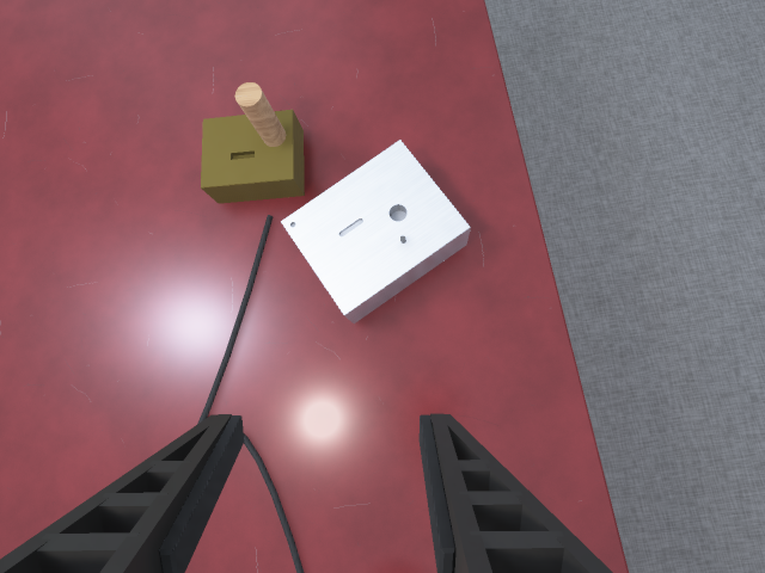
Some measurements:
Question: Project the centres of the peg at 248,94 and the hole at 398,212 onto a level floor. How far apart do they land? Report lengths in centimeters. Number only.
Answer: 14.8

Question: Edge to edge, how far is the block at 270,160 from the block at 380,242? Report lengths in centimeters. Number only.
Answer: 3.4

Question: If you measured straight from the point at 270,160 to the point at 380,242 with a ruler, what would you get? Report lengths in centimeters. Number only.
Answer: 14.0

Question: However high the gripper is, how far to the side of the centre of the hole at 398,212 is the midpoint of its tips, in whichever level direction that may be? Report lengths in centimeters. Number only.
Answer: 16.0

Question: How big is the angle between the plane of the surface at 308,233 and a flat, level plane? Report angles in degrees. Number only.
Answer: 0

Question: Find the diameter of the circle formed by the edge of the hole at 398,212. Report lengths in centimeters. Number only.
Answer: 1.6

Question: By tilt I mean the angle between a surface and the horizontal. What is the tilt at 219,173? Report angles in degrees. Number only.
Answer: 0

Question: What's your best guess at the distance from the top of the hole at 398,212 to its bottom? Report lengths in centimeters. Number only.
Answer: 1.5

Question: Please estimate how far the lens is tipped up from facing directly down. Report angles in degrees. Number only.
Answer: 14

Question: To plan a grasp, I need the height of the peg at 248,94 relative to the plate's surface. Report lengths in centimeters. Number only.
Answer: 6.7

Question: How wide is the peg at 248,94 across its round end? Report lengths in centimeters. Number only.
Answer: 2.3

